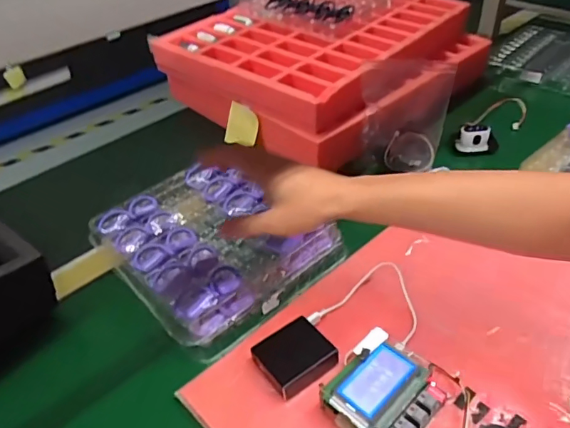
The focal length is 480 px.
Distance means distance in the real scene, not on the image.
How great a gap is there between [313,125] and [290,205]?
30.3 centimetres

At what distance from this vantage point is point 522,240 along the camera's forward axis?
441mm

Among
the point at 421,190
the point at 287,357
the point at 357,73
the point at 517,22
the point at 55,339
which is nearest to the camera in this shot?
the point at 421,190

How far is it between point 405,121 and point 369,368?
45.3cm

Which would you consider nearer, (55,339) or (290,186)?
(290,186)

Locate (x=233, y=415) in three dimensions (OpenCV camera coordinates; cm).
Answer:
(-5.4, 21.0, 50.2)

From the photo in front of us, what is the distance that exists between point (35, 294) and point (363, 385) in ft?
1.402

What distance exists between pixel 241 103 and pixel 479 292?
49.7 cm

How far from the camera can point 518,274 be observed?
59.9cm

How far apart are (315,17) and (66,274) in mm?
633

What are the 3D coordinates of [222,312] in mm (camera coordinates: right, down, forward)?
(-74, 116, 570)

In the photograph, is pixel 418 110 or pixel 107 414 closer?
pixel 107 414

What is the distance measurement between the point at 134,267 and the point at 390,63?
0.475 meters

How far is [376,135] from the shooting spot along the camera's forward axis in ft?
2.618

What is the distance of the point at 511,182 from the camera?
43.8 cm

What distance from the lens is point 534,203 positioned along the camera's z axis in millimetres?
427

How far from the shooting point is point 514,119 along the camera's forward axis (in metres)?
0.891

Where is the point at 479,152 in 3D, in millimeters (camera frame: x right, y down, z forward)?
(341, -108, 836)

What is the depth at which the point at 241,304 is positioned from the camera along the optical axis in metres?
0.586

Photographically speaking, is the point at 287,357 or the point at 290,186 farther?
the point at 287,357

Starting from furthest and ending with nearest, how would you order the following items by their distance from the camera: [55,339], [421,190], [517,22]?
[517,22]
[55,339]
[421,190]

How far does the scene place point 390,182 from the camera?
0.472 metres

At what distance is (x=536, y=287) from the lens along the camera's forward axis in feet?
1.926
